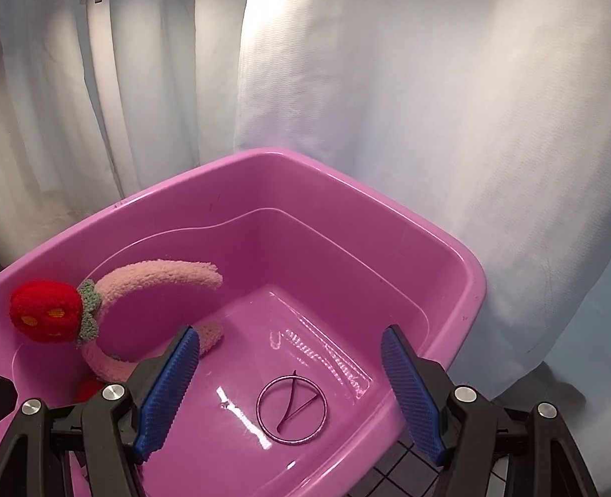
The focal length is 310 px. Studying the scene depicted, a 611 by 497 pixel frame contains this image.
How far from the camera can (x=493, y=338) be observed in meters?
0.20

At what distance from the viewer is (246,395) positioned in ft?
0.95

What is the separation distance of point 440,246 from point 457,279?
0.03 metres

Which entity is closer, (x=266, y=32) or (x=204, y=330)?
(x=266, y=32)

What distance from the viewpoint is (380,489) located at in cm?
22.4

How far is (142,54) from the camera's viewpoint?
30.2 cm

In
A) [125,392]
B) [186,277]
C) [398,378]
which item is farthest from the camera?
[186,277]

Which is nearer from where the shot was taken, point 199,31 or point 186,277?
point 186,277

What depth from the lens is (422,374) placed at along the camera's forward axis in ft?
0.27

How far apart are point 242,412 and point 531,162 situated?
1.050ft

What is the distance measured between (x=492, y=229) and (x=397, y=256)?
3.25 inches

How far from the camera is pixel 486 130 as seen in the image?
170mm

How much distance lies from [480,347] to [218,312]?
28.9 centimetres

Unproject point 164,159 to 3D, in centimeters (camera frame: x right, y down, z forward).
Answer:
(-21.5, -13.9, 42.4)

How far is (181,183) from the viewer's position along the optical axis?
25.0cm

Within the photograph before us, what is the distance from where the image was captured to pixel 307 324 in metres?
0.36

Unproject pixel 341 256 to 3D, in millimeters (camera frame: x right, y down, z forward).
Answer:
(34, 7, 289)

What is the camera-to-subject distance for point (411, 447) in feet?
0.84

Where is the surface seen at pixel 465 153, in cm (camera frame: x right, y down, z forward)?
(12.4, -7.4, 20.8)

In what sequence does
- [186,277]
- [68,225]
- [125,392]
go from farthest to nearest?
[68,225] > [186,277] > [125,392]

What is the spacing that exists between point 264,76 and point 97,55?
0.726 feet

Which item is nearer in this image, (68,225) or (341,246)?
(341,246)

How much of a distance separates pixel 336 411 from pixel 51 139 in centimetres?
51.0
